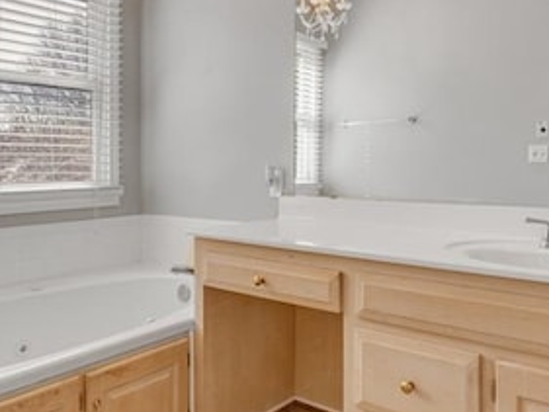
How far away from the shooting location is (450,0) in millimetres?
1930

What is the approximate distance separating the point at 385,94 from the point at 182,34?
1.27 m

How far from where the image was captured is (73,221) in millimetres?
2829

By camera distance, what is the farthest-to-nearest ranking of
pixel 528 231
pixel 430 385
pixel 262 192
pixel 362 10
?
pixel 262 192 → pixel 362 10 → pixel 528 231 → pixel 430 385

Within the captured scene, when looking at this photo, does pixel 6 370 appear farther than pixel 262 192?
No

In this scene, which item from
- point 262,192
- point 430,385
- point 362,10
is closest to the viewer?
point 430,385

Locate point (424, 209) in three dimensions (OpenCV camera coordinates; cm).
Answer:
(59, 1, 206)

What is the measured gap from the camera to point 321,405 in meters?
2.56

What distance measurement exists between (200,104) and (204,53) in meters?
0.26

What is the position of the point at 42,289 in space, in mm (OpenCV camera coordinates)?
(-1056, 370, 2546)

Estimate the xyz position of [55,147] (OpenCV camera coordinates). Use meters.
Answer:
(-1.10, -0.31, 2.74)

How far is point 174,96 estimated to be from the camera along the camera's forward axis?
9.50 feet

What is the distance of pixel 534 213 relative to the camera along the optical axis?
179cm

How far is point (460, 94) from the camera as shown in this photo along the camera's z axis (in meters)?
1.93

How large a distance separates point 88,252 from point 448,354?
2.03 meters

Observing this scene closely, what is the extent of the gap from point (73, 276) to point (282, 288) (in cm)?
142

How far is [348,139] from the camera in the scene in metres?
2.25

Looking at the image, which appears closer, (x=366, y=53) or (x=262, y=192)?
(x=366, y=53)

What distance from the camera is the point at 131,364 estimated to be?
1968 mm

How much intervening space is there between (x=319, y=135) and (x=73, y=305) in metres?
1.41

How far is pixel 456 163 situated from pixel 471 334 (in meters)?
0.76

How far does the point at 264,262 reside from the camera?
189cm

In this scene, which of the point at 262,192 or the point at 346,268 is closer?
the point at 346,268
